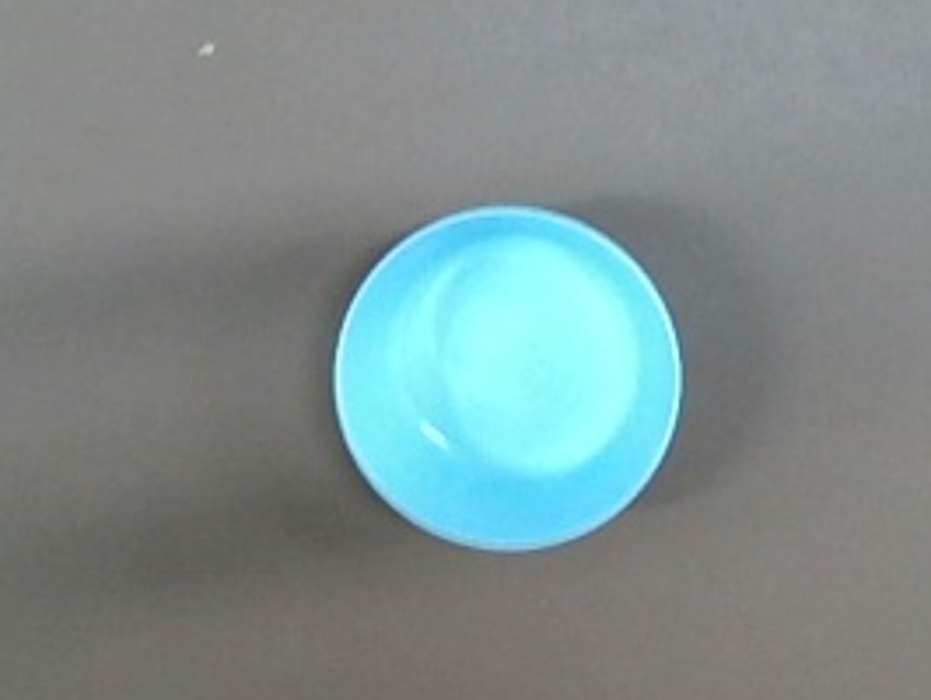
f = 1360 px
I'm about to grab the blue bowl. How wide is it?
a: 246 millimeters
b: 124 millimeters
b
